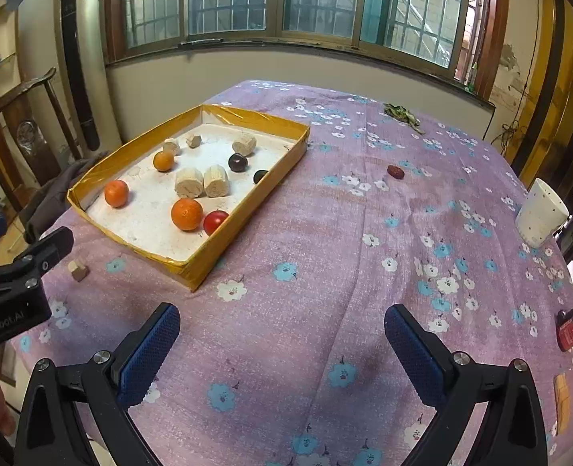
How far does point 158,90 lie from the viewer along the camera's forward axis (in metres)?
1.37

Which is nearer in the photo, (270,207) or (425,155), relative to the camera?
(270,207)

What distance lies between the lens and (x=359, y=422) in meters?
0.14

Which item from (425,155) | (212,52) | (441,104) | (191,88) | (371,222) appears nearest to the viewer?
(371,222)

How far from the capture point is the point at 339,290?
222 mm

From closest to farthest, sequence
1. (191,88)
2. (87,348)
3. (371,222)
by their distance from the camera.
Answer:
(87,348)
(371,222)
(191,88)

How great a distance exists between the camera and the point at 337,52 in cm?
104.4

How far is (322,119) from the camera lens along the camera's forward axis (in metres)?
0.51

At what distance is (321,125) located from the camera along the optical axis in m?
0.48

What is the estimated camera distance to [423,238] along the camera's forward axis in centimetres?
27.5

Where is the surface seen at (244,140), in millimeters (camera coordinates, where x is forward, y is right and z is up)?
(347, -62, 139)

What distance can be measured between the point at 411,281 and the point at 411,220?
98mm

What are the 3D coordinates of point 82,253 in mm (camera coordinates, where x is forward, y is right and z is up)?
(216, -239, -24)

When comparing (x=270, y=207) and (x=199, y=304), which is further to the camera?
(x=270, y=207)

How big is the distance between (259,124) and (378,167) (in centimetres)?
21.9

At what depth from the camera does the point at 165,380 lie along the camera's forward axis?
149 millimetres

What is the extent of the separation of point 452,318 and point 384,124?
0.49 meters

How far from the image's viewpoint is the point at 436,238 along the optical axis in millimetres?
277

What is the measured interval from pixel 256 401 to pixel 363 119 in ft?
1.94

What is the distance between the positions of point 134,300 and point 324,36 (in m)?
1.53

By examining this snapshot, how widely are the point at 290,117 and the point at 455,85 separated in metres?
1.19

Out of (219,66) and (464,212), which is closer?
(464,212)

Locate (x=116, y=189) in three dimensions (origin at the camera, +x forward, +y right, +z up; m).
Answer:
(0.250, -0.211, 0.054)
